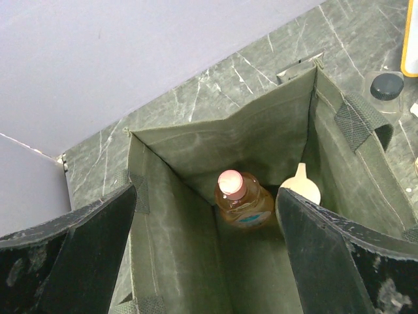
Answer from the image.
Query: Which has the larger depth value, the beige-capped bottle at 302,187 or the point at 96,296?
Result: The beige-capped bottle at 302,187.
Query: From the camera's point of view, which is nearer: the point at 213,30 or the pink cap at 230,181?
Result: The pink cap at 230,181.
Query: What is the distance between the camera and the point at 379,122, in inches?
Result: Roughly 7.7in.
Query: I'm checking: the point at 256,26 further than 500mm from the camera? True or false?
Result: True.
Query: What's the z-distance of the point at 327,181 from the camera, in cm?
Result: Roughly 32.9cm.
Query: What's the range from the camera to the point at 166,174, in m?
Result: Roughly 0.308m.
